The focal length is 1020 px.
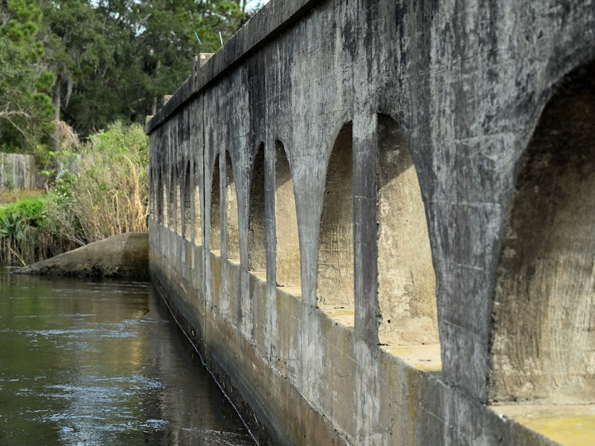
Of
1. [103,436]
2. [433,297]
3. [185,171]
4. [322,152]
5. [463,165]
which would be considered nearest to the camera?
[463,165]

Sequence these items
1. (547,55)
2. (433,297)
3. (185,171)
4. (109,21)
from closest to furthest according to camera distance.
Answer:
(547,55) → (433,297) → (185,171) → (109,21)

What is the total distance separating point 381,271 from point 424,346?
1.35 ft

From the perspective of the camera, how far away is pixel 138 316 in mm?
15080

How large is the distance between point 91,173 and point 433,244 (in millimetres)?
18939

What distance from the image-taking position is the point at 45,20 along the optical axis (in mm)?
39010

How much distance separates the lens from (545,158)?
3230mm

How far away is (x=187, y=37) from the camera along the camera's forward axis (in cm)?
4510

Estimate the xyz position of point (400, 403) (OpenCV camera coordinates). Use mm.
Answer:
(446, 781, 4390)

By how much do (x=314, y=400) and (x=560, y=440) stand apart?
127 inches

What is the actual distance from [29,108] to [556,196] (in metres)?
32.3

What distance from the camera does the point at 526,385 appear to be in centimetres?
351

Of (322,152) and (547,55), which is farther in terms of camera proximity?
(322,152)

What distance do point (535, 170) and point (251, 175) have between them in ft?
17.5

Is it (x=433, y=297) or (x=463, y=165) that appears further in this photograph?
(x=433, y=297)

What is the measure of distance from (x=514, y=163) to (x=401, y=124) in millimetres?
1259

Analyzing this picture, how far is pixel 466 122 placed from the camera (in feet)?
12.2

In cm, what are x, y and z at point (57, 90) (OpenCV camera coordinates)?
(-983, -542, 4157)

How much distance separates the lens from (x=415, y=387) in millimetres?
4210

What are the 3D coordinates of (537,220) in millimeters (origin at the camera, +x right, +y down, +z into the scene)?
(793, -9, 3361)

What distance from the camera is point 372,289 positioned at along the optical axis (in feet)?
16.1

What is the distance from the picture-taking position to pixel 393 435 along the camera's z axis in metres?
4.48
